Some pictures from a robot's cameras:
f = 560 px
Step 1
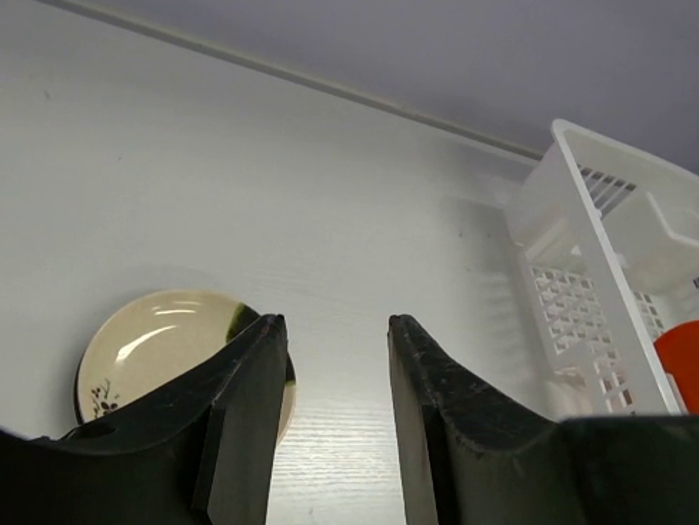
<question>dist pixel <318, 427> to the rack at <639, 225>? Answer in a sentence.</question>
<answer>The distance from pixel <318, 427> to the rack at <639, 225> is 51.2 centimeters.</answer>
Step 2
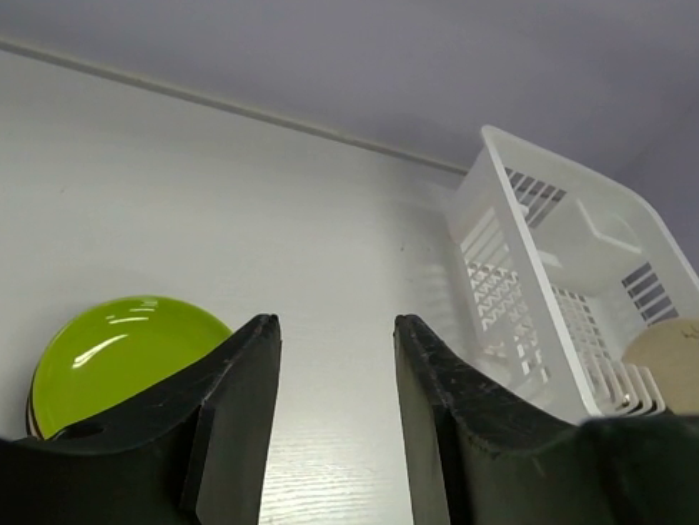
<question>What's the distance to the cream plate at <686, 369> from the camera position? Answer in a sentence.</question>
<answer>Measured from the camera, the cream plate at <686, 369> is 66.9 centimeters away.</answer>
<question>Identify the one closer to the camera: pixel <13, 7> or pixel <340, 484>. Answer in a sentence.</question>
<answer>Of pixel <340, 484> and pixel <13, 7>, the one nearer the lens is pixel <340, 484>.</answer>
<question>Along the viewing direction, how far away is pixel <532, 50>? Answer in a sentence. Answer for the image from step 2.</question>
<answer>From the lens, pixel <532, 50> is about 80.0 centimeters away.</answer>
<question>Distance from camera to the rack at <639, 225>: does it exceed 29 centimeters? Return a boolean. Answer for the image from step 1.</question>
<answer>True</answer>
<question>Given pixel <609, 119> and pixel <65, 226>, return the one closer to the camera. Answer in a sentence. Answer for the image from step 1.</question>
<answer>Between pixel <609, 119> and pixel <65, 226>, the one that comes first in depth is pixel <65, 226>.</answer>
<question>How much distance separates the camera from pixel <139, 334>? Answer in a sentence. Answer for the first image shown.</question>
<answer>Measured from the camera, pixel <139, 334> is 42.9 centimeters away.</answer>
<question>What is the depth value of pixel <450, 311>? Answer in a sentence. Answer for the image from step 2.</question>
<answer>The depth at pixel <450, 311> is 67.0 centimeters.</answer>
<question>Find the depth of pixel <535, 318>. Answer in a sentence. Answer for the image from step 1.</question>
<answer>The estimated depth of pixel <535, 318> from the camera is 63.5 centimeters.</answer>
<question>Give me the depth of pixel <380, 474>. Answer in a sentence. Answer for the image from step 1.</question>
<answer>Measured from the camera, pixel <380, 474> is 45.3 centimeters away.</answer>
